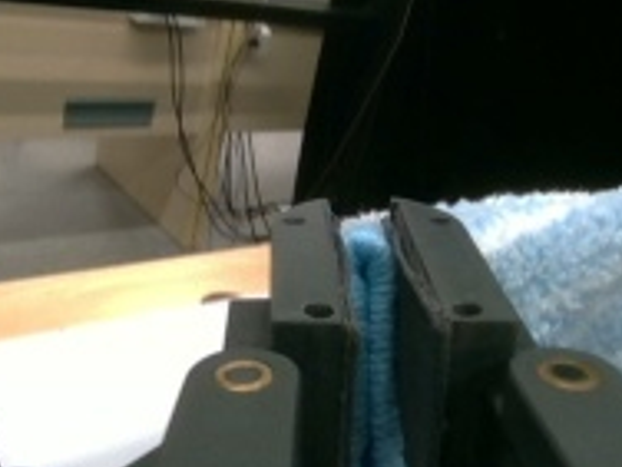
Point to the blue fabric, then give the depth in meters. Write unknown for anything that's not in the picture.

(590, 306), 0.15m

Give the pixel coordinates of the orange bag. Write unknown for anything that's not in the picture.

unknown

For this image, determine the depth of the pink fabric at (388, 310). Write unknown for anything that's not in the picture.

unknown

